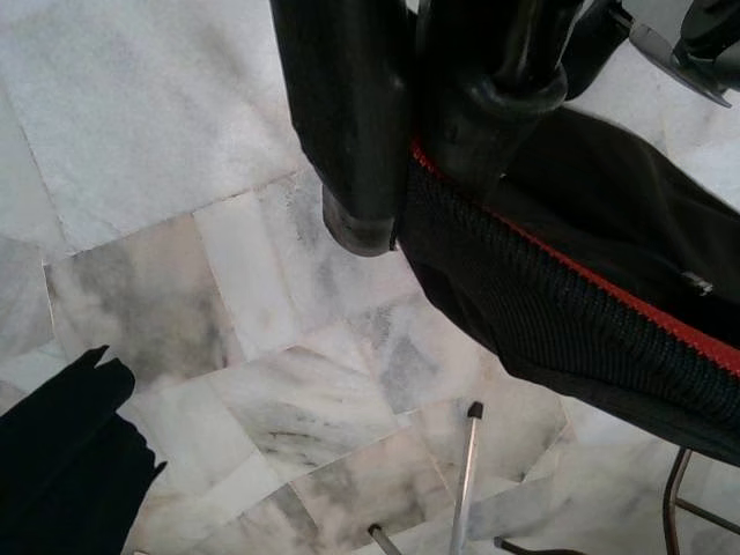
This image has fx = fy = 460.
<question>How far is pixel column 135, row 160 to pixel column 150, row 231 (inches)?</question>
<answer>4.5 in or so.</answer>
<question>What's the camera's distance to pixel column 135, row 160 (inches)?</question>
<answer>It's 27.1 in away.</answer>
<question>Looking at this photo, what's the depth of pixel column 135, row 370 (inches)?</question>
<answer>34.2 in or so.</answer>
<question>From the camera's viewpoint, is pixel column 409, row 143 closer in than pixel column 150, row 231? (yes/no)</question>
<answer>yes</answer>
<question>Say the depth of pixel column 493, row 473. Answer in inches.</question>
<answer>40.2 in.</answer>
